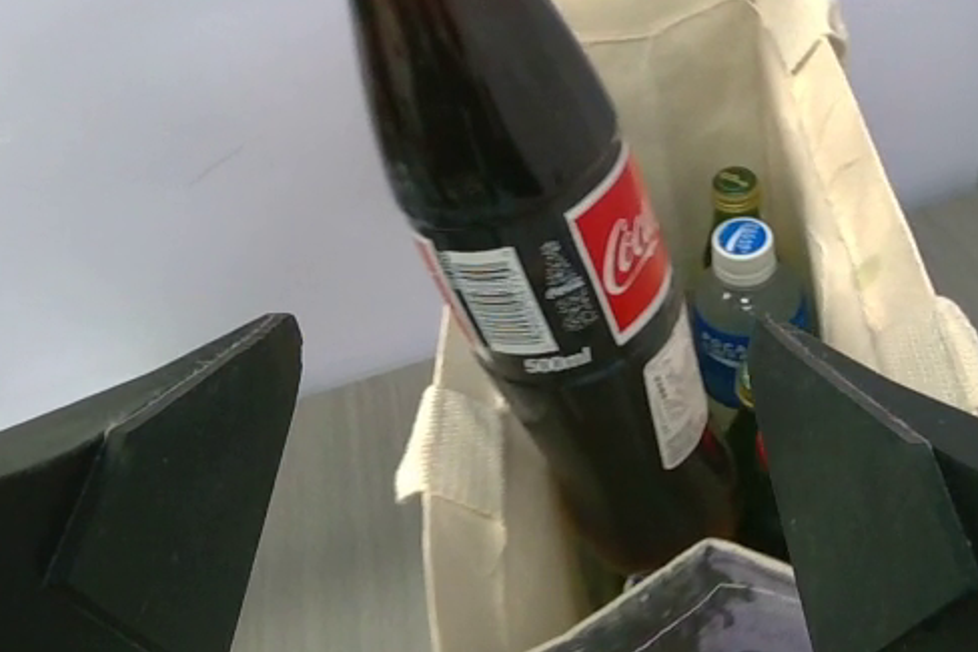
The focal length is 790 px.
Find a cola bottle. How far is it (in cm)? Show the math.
Position in the image: (516, 181)
Endpoints: (395, 195), (609, 106)
Apparent size = √((609 - 395)² + (195 - 106)²) = 232 px
Actual size ≈ 5.6 cm
Distance from the camera = focal length × actual size / apparent size = 790 × 5.6 / 232 = 19.1 cm
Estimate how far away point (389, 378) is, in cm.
65.5
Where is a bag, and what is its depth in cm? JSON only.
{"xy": [716, 55], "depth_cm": 43.3}
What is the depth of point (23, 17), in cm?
44.6
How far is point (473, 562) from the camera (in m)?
0.224
